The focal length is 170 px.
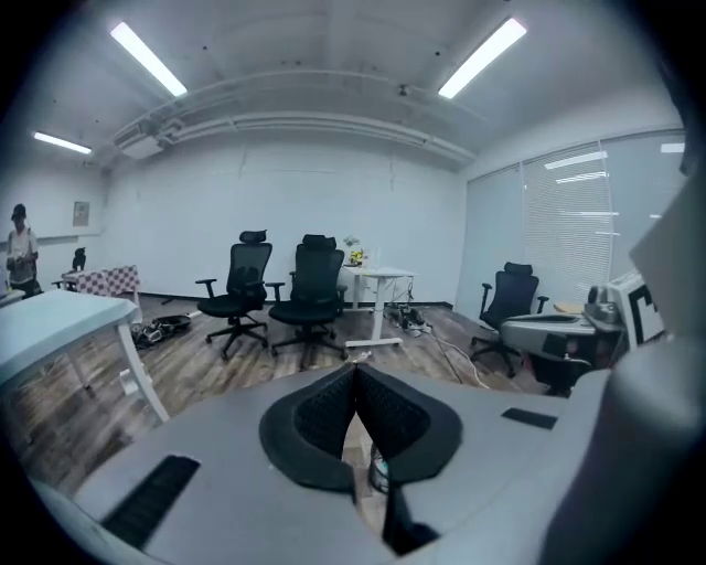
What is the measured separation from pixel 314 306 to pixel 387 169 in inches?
96.30

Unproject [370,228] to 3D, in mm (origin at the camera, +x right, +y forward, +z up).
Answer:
(255, 2513, 818)

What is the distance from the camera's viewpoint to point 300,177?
2.222 metres

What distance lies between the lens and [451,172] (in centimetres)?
253.1

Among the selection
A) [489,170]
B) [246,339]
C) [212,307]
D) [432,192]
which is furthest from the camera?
[432,192]

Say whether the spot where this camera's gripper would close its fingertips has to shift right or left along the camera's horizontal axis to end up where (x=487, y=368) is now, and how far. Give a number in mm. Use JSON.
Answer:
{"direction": "right", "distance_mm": 1227}

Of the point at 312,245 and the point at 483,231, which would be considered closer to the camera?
the point at 312,245

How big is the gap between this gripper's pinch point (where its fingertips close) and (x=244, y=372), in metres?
1.413

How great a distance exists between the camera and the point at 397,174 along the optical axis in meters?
2.431

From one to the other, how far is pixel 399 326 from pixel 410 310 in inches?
14.31

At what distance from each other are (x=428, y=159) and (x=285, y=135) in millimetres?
2476

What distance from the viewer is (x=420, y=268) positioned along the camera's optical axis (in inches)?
107.48

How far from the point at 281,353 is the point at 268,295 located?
1.423m

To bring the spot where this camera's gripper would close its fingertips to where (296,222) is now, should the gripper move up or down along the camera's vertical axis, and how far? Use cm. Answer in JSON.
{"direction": "up", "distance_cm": 93.6}

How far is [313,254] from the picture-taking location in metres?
1.697

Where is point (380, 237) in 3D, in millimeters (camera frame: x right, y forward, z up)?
(415, 2558, 690)

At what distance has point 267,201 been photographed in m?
2.201

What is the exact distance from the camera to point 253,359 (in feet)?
3.996

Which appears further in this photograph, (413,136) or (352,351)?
(413,136)

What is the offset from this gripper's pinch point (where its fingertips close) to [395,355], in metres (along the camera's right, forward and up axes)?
(0.380, 1.340, -0.640)

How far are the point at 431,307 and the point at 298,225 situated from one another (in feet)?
8.766

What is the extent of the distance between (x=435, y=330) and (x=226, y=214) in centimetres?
344.3

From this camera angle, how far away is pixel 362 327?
200.4 centimetres

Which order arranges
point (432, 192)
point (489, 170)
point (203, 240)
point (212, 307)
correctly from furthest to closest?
point (432, 192)
point (203, 240)
point (489, 170)
point (212, 307)

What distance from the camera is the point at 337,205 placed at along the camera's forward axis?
2.383m

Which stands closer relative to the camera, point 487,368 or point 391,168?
point 487,368

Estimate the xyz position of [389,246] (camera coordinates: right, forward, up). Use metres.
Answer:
(0.580, 2.603, 0.560)
